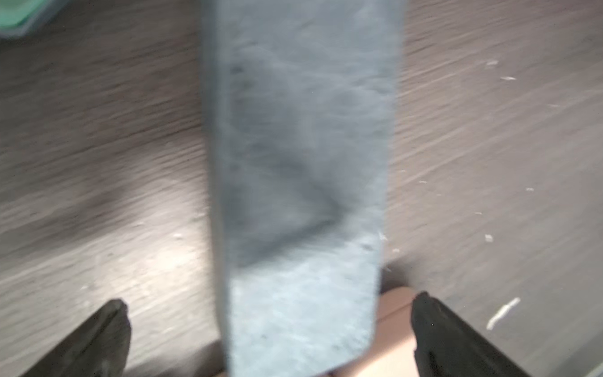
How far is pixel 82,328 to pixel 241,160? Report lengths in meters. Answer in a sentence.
The estimated distance from pixel 241,160 to pixel 82,328 is 0.062 m.
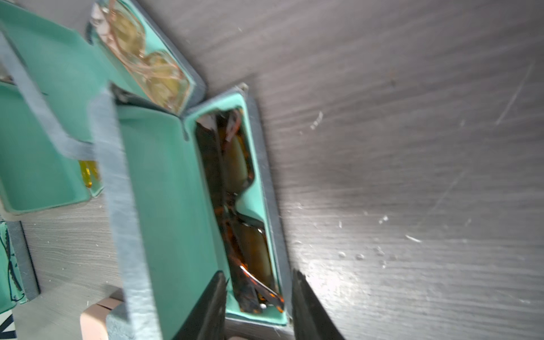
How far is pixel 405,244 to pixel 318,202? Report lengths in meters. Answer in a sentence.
The estimated distance from pixel 318,202 to pixel 405,244 is 0.056 m.
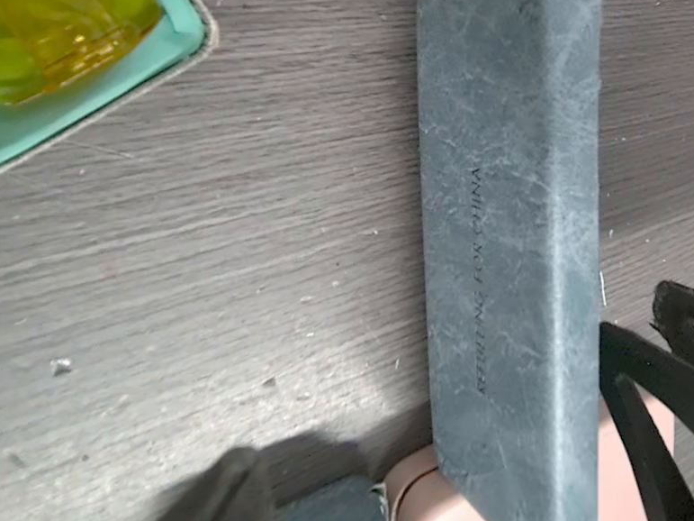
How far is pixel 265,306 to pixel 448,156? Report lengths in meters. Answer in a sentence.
The estimated distance from pixel 448,156 to pixel 265,306 is 0.074 m.
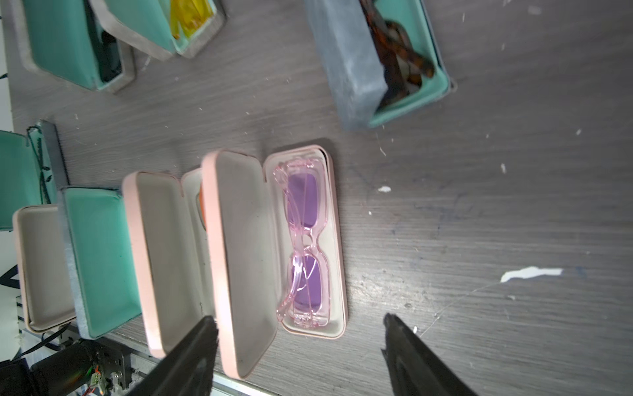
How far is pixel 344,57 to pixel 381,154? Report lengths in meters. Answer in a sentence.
The estimated distance from pixel 381,154 to pixel 344,57 is 0.090 m.
